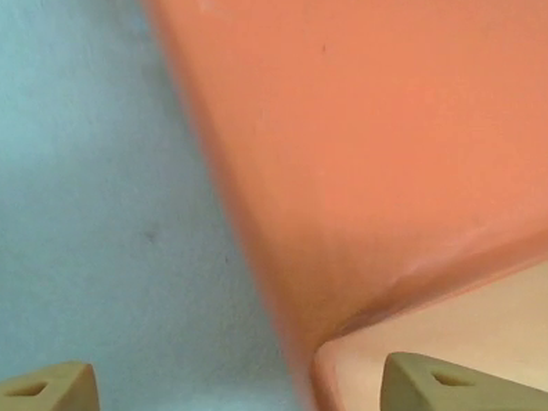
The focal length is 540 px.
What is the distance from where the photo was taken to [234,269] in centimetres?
16.5

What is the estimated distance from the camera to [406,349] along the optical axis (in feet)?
0.54

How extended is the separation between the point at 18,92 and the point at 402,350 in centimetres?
14.4

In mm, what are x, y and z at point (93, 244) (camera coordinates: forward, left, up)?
(162, 55, -12)

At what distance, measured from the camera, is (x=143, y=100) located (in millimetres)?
170

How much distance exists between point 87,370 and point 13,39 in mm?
127

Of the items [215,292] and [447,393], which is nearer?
[447,393]

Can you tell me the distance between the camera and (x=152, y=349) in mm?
159

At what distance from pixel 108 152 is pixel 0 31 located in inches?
2.20

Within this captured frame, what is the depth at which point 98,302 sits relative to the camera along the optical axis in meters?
0.16

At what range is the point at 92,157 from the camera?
0.544 ft

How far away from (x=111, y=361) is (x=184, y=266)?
0.04m

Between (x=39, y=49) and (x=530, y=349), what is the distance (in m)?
0.18

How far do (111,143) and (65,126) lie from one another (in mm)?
16

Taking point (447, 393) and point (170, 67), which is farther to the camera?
point (170, 67)

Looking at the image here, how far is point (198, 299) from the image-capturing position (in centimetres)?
16.3

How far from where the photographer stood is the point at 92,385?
0.298 ft

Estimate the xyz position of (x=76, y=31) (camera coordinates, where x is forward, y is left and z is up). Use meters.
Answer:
(0.171, 0.065, 0.058)

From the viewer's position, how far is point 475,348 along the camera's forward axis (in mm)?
169

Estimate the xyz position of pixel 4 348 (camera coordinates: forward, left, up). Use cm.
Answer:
(15.5, 8.0, -4.2)
